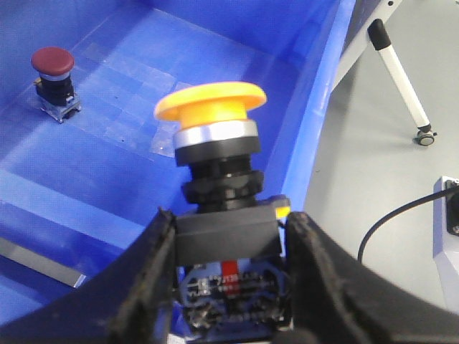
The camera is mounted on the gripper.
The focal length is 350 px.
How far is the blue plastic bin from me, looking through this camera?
355 millimeters.
